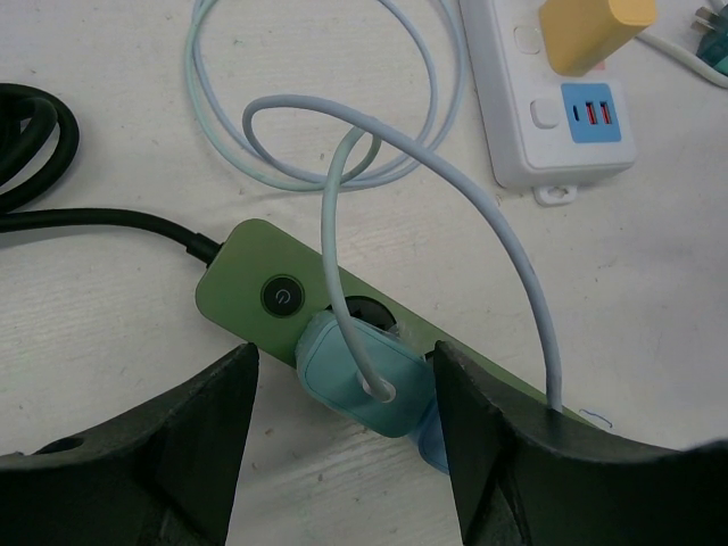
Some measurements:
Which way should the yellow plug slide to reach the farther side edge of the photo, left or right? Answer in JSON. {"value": "left"}
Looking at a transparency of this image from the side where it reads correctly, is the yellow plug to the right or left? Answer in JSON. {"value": "right"}
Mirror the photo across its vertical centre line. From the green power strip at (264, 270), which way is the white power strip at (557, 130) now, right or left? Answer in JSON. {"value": "left"}
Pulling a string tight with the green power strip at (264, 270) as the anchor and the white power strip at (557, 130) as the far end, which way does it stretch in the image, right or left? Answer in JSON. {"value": "right"}
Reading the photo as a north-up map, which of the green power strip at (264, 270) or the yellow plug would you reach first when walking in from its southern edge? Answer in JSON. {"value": "the green power strip"}
